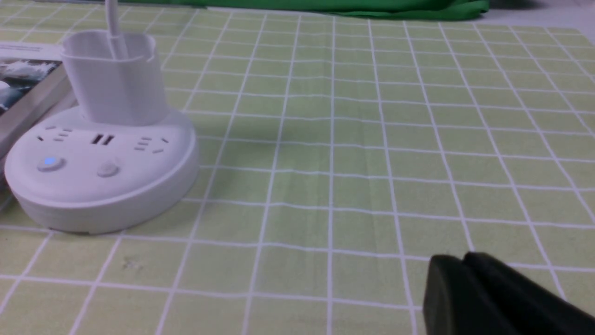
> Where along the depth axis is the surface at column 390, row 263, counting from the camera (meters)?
0.285 m
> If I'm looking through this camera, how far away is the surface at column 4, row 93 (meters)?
0.350 m
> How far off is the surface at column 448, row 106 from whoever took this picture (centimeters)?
43.8 cm
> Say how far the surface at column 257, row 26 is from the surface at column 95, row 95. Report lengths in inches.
11.9 in
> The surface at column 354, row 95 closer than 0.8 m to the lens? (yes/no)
yes
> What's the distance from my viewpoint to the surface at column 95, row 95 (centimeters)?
32.3 cm
